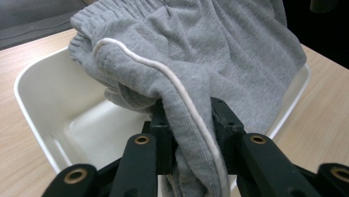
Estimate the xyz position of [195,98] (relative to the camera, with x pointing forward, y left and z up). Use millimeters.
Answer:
(81, -9, 0)

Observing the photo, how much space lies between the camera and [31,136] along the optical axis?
0.22 meters

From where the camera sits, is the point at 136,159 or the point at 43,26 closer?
the point at 136,159

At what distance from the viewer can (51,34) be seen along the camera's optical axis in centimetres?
141.7

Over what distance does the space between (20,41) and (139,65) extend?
5.640 ft

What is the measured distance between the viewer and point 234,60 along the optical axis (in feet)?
0.53

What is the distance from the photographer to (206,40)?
0.505 feet

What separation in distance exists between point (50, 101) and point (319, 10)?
32.2 cm

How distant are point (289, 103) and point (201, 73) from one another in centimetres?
13.7

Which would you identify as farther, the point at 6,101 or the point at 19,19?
the point at 19,19

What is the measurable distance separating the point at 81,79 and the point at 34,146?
98 mm

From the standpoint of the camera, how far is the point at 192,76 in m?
0.09

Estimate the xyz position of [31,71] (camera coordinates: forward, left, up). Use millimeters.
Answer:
(170, 137, 26)

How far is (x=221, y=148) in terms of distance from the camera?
79 mm

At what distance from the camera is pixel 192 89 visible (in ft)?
0.27

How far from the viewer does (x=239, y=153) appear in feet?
0.24

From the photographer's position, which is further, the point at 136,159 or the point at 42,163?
the point at 42,163

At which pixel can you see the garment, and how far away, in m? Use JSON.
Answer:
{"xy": [193, 82], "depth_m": 0.085}
